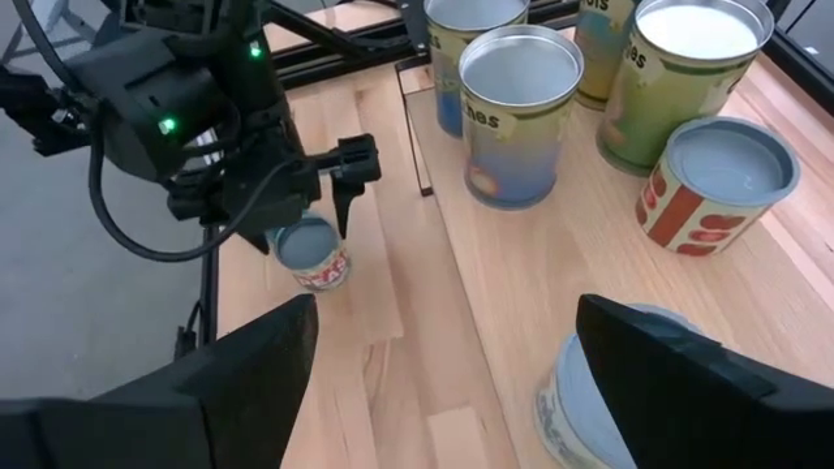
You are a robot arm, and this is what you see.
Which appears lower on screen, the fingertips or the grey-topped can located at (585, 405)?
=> the grey-topped can located at (585, 405)
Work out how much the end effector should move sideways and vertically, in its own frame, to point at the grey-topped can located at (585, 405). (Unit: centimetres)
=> right: 5.5 cm, down: 6.1 cm
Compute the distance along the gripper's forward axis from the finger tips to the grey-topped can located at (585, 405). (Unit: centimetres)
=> 3.3 cm
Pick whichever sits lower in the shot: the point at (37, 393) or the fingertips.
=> the point at (37, 393)
